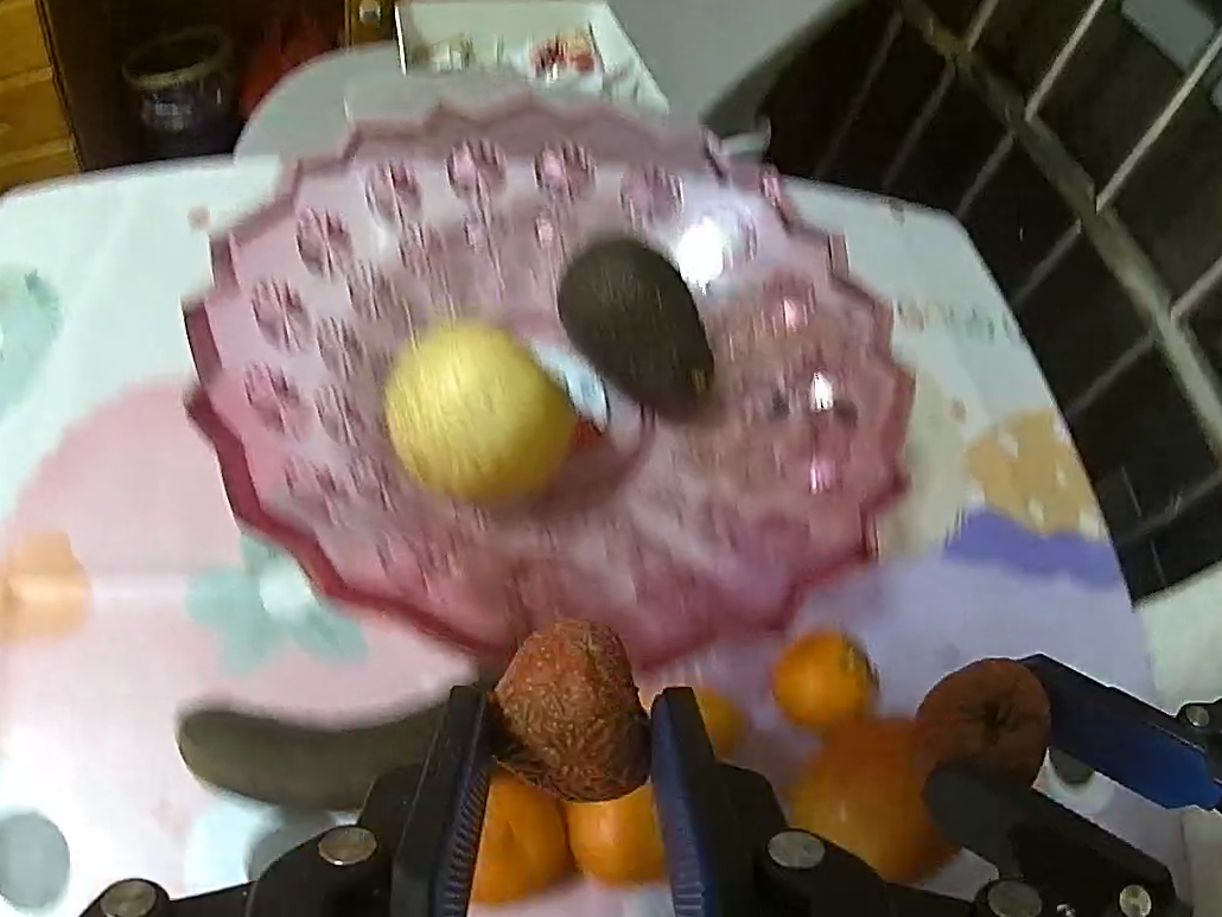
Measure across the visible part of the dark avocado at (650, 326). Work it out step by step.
Actual span ≈ 5.1 cm
Opposite edges: (588, 360), (695, 302)
Span in pixels = √((695 - 588)² + (360 - 302)²) = 122 px
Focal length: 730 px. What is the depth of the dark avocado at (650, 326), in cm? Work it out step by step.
Distance from the camera = focal length × actual span / span in pixels = 730 × 5.1 / 122 = 30.5 cm
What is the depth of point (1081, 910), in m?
0.089
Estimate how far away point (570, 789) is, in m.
0.122
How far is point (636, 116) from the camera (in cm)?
31.0
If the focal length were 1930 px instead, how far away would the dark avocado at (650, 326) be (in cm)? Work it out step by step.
Distance from the camera = focal length × actual span / span in pixels = 1930 × 5.1 / 122 = 80.7 cm
